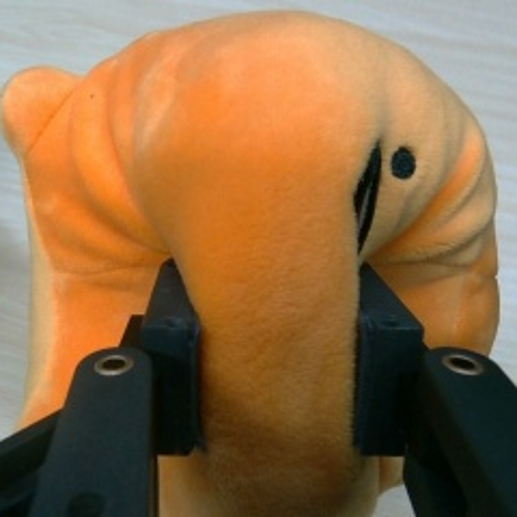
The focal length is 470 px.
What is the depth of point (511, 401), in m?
0.061
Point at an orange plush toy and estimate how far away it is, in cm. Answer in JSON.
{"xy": [214, 156], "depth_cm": 7.2}
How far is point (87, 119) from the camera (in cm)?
9.2
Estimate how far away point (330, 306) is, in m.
0.074
